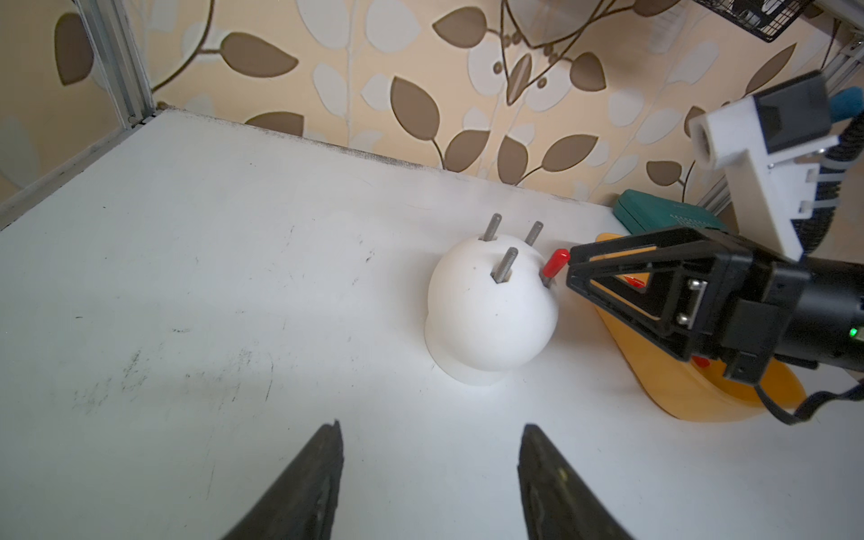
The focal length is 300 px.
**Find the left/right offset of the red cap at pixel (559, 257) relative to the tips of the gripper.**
My estimate is 10 centimeters to the right.

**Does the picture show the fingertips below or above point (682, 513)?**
The fingertips appear above point (682, 513) in the picture.

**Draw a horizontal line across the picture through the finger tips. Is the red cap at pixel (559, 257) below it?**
No.

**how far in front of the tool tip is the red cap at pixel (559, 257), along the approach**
Estimated 14 centimeters.

